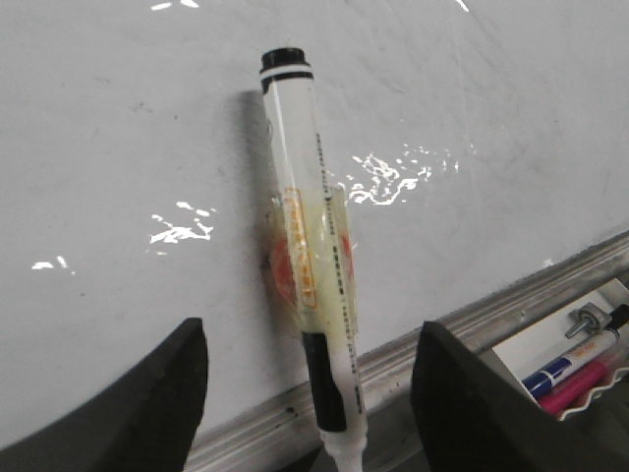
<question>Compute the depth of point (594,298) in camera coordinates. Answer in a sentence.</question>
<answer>Looking through the camera, point (594,298) is about 49 cm away.</answer>
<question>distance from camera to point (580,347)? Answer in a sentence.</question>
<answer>Relative to the camera, point (580,347) sits at a depth of 44 cm.</answer>
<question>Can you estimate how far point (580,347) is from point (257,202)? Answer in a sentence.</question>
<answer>As the crow flies, point (257,202) to point (580,347) is 40 cm.</answer>
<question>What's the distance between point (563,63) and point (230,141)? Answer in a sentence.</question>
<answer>From point (563,63) to point (230,141) it is 17 cm.</answer>
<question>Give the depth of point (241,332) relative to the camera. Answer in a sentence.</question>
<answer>The distance between the lens and point (241,332) is 15 cm.</answer>
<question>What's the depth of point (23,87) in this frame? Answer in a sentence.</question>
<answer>The distance between the lens and point (23,87) is 12 cm.</answer>
